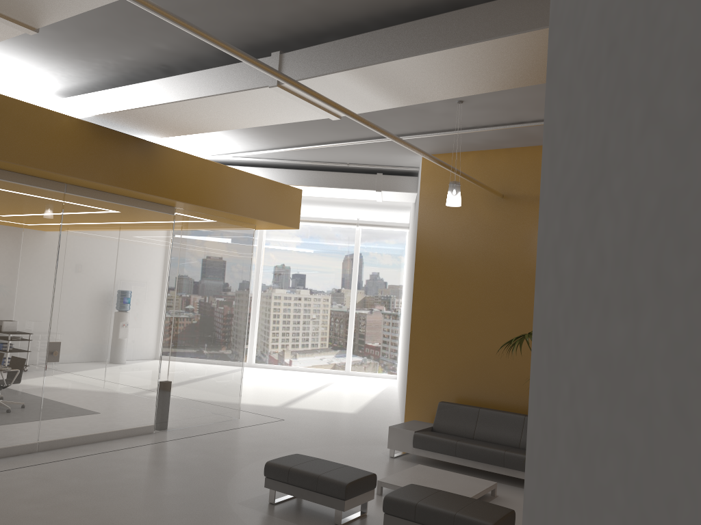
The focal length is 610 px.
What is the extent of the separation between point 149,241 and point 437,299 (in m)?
4.31

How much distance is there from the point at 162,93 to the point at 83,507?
165 inches

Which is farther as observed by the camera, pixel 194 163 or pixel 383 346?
pixel 383 346

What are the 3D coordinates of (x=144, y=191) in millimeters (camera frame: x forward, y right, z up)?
(7905, -2679, 931)

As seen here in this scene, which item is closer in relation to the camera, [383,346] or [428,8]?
[428,8]

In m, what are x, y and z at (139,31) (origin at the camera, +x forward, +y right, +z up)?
(5.80, -2.02, 2.21)

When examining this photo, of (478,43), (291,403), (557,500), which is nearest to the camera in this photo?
(557,500)

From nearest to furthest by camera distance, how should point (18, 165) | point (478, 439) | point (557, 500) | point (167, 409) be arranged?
point (557, 500) → point (18, 165) → point (478, 439) → point (167, 409)

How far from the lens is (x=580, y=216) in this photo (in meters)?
1.14

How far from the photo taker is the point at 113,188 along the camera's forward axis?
763cm

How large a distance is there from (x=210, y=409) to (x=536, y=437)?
29.2ft

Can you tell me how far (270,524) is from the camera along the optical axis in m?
5.53

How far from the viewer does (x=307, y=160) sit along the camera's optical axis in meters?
10.7

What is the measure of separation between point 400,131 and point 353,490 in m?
4.89

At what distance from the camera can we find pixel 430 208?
9.48 meters

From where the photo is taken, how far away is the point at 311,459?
20.6 feet

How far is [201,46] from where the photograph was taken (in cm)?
603

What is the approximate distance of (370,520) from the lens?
5831mm

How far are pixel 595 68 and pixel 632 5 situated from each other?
17 centimetres

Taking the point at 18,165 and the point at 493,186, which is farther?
the point at 493,186

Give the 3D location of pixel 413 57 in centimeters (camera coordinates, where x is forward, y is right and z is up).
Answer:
(482, 50, 163)

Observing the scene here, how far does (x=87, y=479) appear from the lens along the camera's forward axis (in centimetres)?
642

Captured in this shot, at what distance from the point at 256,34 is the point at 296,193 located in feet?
16.1
